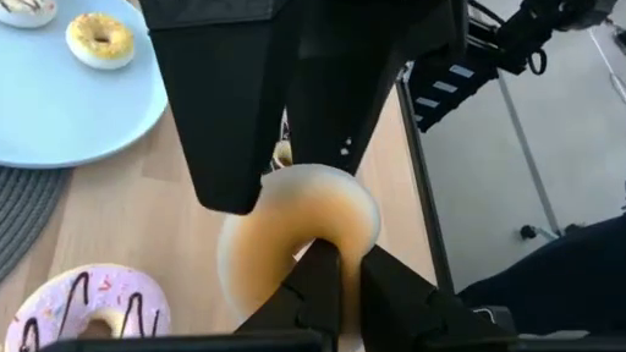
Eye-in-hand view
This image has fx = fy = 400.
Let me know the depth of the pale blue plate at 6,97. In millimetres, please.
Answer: 282 millimetres
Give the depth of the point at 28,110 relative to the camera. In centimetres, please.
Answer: 29 centimetres
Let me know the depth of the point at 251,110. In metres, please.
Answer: 0.07 metres
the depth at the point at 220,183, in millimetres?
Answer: 79 millimetres
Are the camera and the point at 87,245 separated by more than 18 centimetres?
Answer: Yes
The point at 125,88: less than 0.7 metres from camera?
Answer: Yes
